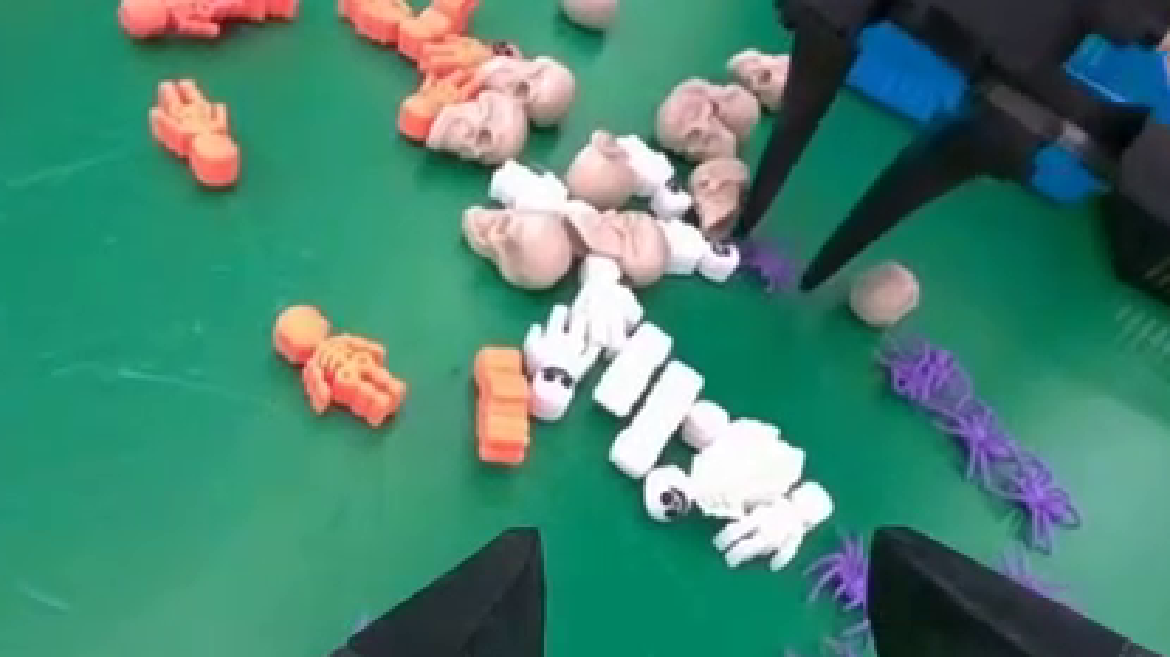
How far off is the small purple spider at (974, 424) from whoever took this picture? -> 30.8 cm
With the gripper opened to 1 cm, will the cream skull figurine at (480, 125) fit between the fingers? -> No
Can you estimate how far the cream skull figurine at (480, 125) is from the small purple spider at (974, 424)? -> 18.7 cm
How far is the cream skull figurine at (480, 125) from where the picture was taken? -> 26.2 cm
